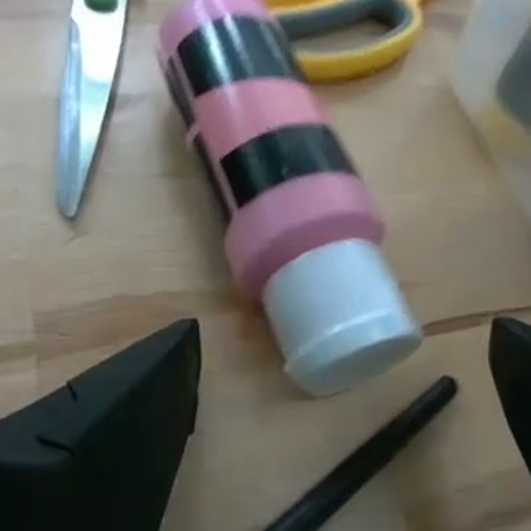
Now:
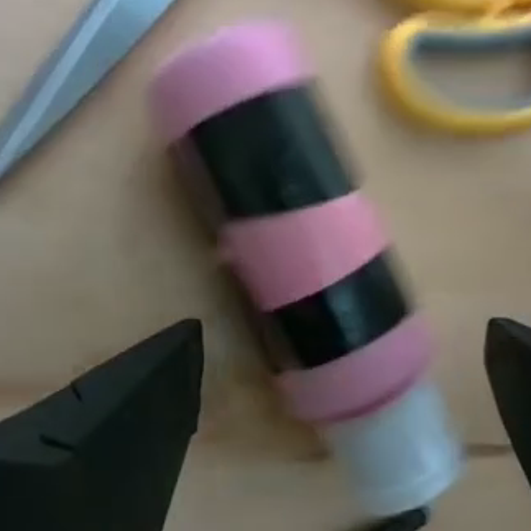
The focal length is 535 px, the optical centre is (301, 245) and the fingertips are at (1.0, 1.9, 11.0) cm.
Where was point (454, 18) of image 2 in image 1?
[299, 4]
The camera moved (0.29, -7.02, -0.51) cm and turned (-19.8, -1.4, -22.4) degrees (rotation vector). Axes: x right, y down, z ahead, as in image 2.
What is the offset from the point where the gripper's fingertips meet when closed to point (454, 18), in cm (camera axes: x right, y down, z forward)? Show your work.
Match in image 1: (299, 4)
Lens distortion: small
With the camera's turn undone = (299, 4) rotated by (19.8, 1.4, 22.4) degrees = (472, -241)
Disparity in y = -241 - 18 = -259 px
Pixels from centre = -241 - 245 = -486 px
Depth = (focal length · move down - pixels from centre · move ahead) / disparity = (535 · (-7.02) - (-486) · (-0.51)) / (-259) = (-3755.7 - 247.86) / (-259) = -4003.56 / (-259) = 15.5 cm
Right of the camera = (x - centre x) · depth / focal length = (454 - 301) · 15.5 / 535 = 4.4 cm
Down from the camera = (y - centre y) · depth / focal length = (18 - 245) · 15.5 / 535 = -6.6 cm
Offset = (right, down, depth) - fingertips = (4.4, -6.6, 15.5) - (1.0, 1.9, 11.0) = (3.4, -8.5, 4.5) cm
Between the fingers? no
